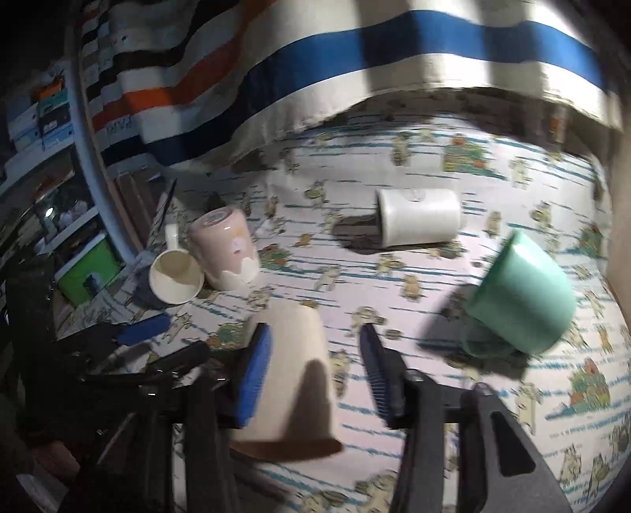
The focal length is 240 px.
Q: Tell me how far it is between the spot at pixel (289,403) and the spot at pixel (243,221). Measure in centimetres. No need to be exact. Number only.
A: 24
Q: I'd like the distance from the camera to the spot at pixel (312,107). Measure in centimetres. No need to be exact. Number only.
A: 25
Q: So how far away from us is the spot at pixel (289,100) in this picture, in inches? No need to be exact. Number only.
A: 10
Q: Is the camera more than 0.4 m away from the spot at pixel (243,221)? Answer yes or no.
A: no
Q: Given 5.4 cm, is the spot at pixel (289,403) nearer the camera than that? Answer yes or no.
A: no
